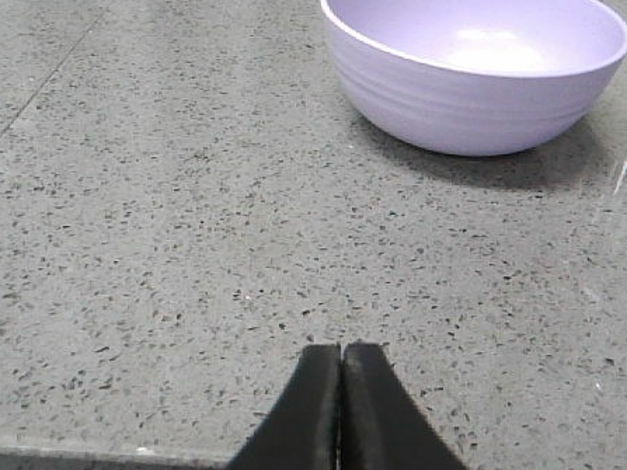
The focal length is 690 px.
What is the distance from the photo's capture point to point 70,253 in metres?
0.248

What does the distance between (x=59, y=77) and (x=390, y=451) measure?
31.9 centimetres

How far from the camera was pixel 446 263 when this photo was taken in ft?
0.837

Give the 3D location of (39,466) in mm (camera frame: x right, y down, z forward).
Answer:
(-72, 61, 189)

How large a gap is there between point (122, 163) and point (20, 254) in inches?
2.54

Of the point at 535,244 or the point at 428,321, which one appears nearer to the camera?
the point at 428,321

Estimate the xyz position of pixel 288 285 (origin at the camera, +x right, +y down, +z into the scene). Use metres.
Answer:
(-0.009, 0.018, 0.240)

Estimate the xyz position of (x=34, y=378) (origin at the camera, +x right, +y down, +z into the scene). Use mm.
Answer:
(-80, 41, 204)

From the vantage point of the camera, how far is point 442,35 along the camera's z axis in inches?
14.39

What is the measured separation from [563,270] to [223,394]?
0.441 feet

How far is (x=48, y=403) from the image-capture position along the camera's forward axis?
0.198 metres

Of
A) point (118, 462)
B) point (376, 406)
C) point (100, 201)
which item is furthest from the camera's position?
point (100, 201)

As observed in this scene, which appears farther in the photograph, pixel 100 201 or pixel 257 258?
pixel 100 201

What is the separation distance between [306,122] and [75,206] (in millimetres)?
116

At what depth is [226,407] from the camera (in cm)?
19.9

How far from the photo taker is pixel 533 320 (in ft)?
0.766

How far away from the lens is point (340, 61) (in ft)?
0.956

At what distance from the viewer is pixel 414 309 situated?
0.234 metres

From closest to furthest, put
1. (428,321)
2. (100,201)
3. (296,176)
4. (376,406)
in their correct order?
1. (376,406)
2. (428,321)
3. (100,201)
4. (296,176)

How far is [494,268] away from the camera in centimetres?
25.4

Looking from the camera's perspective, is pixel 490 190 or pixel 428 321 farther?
pixel 490 190

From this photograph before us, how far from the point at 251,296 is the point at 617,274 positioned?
136 millimetres

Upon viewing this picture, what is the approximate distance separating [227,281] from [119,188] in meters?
0.070
